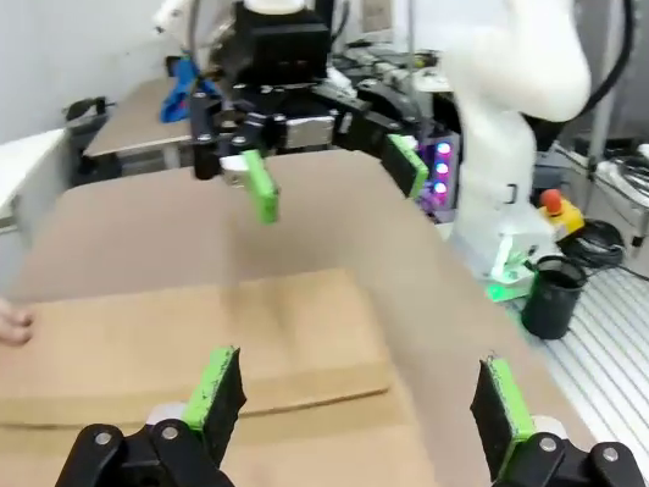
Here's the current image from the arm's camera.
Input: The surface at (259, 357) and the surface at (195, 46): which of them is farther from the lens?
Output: The surface at (195, 46).
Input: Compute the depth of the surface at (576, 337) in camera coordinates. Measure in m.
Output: 0.585 m.
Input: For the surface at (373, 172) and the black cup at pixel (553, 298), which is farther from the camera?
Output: The surface at (373, 172).
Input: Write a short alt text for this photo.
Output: Green-fingered robot grippers over a brown table with flat cardboard on it.
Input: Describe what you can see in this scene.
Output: A brown work surface has a flat piece of cardboard on it, and a robot gripper with green-lined fingers hangs above. A white robot arm stands to the right near a black cup-like container and a yellow unit with a red button. Part of a person's hand shows at the left edge, and another pair of green-lined gripper fingers is in the foreground.
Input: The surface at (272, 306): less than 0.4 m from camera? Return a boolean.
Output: True
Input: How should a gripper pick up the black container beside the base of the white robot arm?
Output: Grip it gently around its sides, keeping it upright.
